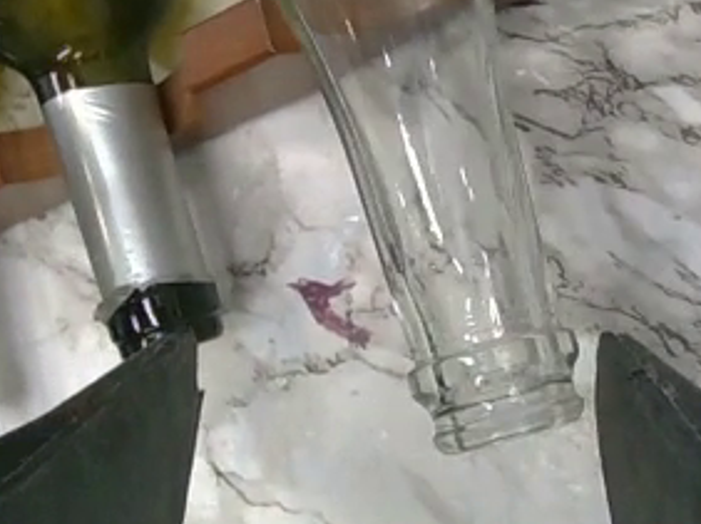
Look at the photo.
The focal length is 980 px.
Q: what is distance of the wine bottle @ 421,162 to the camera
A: I'd estimate 0.188 meters.
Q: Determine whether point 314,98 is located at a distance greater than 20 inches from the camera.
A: No
